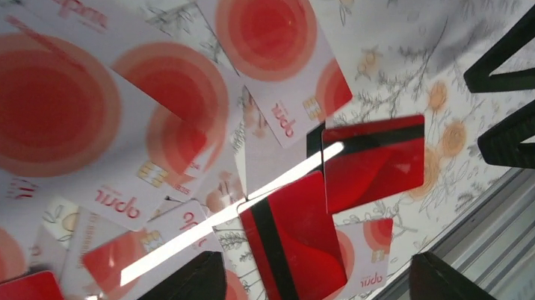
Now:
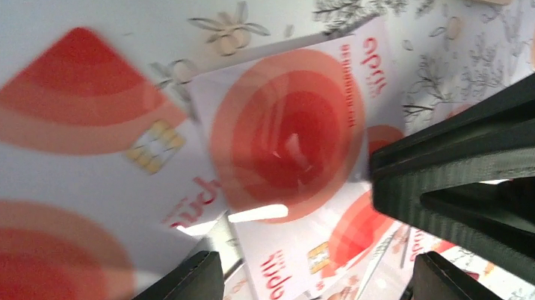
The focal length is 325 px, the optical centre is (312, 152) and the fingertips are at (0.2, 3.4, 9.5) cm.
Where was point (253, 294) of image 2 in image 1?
[109, 221]
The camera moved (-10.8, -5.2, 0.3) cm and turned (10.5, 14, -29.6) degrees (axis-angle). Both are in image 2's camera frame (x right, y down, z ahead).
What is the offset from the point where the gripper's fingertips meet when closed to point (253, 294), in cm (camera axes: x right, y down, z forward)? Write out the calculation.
Match in image 1: (109, 221)
Lens distortion: small
With the camera's turn undone = (109, 221) rotated by (-10.5, -14, 29.6) degrees = (-58, 142)
Shift in x = -58 − 253 = -311 px
Pixels from centre = -58 − 312 = -370 px
Depth = (focal length × move right − pixels from centre × move ahead) / shift = (325 × (-10.8) − (-370) × 0.3) / (-311) = (-3510 − (-111)) / (-311) = -3399 / (-311) = 10.9 cm
Right of the camera = (x − centre x) × depth / focal length = (253 − 312) × 10.9 / 325 = -2.0 cm
Down from the camera = (y − centre y) × depth / focal length = (294 − 152) × 10.9 / 325 = 4.8 cm
Offset = (right, down, depth) − fingertips = (-2.0, 4.8, 10.9) − (0.2, 3.4, 9.5) = (-2.2, 1.4, 1.4) cm
Between the fingers? maybe
